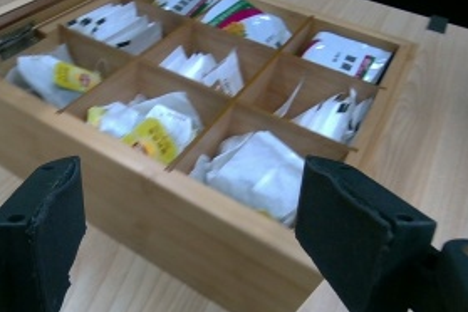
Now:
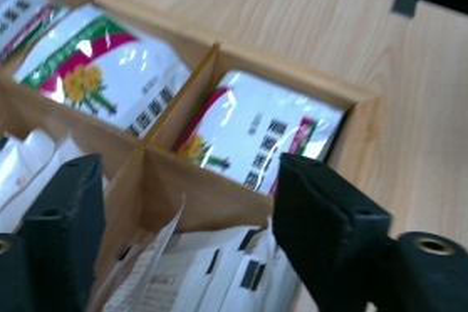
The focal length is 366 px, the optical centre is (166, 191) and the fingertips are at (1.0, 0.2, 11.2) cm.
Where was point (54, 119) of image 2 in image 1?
[223, 44]
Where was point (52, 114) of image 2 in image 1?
[223, 41]
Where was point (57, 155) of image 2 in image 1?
[225, 64]
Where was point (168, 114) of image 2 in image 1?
[285, 46]
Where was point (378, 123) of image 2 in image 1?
[413, 55]
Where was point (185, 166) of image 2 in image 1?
[303, 64]
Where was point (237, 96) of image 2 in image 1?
[325, 44]
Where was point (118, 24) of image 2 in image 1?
[252, 4]
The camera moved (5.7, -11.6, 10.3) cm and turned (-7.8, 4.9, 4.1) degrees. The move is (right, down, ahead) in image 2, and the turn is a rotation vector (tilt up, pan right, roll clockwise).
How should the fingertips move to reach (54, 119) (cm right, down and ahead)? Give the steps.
Same point in image 1: (223, 44)
Lens distortion: small
Without the rotation = (223, 44) rotated by (7.8, -4.9, -4.1) degrees = (181, -19)
Shift in y = -19 - 119 = -138 px
Pixels from centre = -19 - 191 = -210 px
Depth = (focal length * move down - pixels from centre * move ahead) / shift = (366 * (-11.6) - (-210) * 10.3) / (-138) = (-4245.6 - (-2163)) / (-138) = -2082.6 / (-138) = 15.1 cm
Right of the camera = (x - centre x) * depth / focal length = (54 - 166) * 15.1 / 366 = -4.6 cm
Down from the camera = (y - centre y) * depth / focal length = (119 - 191) * 15.1 / 366 = -3.0 cm
Offset = (right, down, depth) - fingertips = (-4.6, -3.0, 15.1) - (1.0, 0.2, 11.2) = (-5.6, -3.2, 3.9) cm
Between the fingers? no
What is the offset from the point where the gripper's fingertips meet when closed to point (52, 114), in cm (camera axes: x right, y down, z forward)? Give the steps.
Same point in image 1: (223, 41)
Lens distortion: small
Without the rotation = (223, 41) rotated by (7.8, -4.9, -4.1) degrees = (181, -22)
Shift in y = -22 - 114 = -136 px
Pixels from centre = -22 - 191 = -213 px
Depth = (focal length * move down - pixels from centre * move ahead) / shift = (366 * (-11.6) - (-213) * 10.3) / (-136) = (-4245.6 - (-2193.9)) / (-136) = -2051.7 / (-136) = 15.1 cm
Right of the camera = (x - centre x) * depth / focal length = (52 - 166) * 15.1 / 366 = -4.7 cm
Down from the camera = (y - centre y) * depth / focal length = (114 - 191) * 15.1 / 366 = -3.2 cm
Offset = (right, down, depth) - fingertips = (-4.7, -3.2, 15.1) - (1.0, 0.2, 11.2) = (-5.7, -3.4, 3.9) cm
Between the fingers? no
